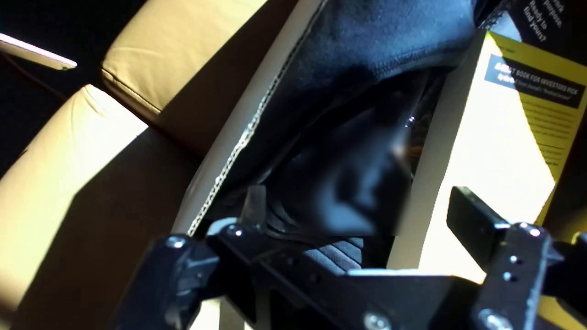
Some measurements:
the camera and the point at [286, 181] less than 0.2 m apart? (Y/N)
N.
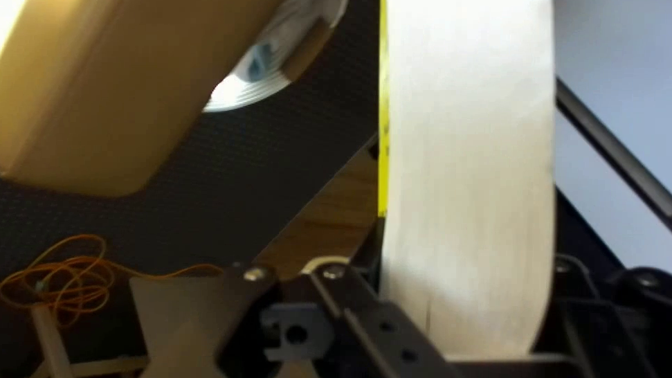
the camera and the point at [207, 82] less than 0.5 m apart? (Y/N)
Y.
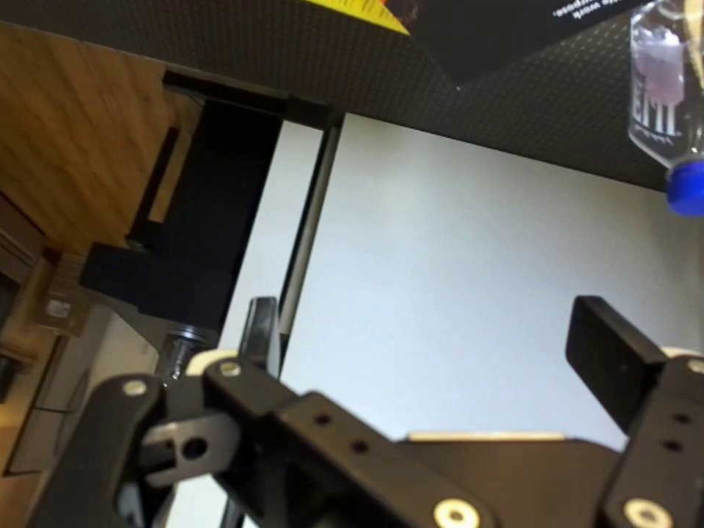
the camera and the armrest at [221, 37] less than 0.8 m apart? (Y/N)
N.
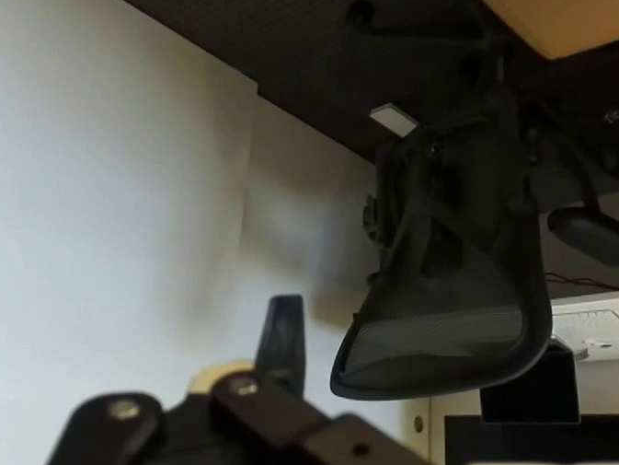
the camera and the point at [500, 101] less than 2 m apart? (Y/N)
Y.
